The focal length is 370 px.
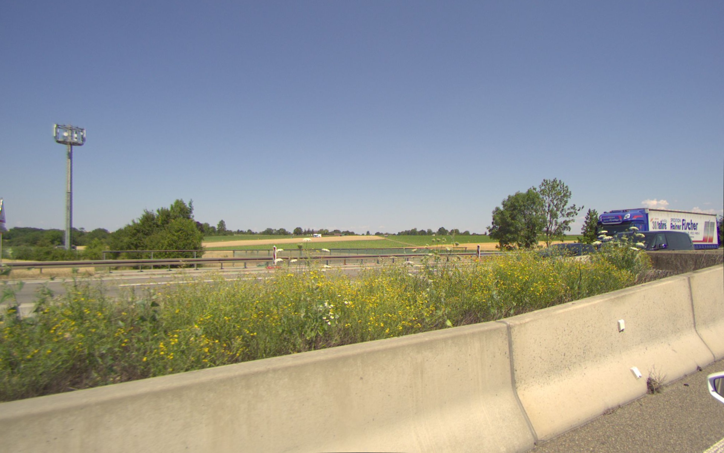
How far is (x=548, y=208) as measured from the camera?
40934 millimetres

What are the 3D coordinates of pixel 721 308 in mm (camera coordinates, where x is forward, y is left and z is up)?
(5340, -5139, -1094)

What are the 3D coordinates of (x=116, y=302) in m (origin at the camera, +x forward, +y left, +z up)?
(8.97, 6.00, -1.70)

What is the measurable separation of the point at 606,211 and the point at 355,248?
20.0 m

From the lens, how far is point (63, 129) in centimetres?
6810

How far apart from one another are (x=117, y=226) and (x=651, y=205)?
6230 cm

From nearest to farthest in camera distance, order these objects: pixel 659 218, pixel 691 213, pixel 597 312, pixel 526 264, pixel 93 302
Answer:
pixel 597 312, pixel 526 264, pixel 93 302, pixel 659 218, pixel 691 213

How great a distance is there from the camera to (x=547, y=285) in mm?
4110

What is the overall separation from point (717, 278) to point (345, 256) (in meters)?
20.8

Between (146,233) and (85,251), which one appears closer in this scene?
(146,233)

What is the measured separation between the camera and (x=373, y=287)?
3.24m

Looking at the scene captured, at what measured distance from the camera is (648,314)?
4.06m

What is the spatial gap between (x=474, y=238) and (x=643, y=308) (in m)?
27.6

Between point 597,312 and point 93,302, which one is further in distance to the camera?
point 93,302

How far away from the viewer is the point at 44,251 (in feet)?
215

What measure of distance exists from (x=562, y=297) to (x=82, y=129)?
8891cm

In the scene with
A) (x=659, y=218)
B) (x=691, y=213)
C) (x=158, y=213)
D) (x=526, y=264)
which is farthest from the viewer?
(x=158, y=213)

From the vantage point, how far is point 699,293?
16.4ft

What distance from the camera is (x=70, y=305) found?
869 cm

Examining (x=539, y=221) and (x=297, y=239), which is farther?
(x=539, y=221)

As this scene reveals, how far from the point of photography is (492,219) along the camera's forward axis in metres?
40.5

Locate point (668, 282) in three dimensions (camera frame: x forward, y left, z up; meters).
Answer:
(4.44, -3.64, -0.61)

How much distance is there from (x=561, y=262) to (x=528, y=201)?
38068mm
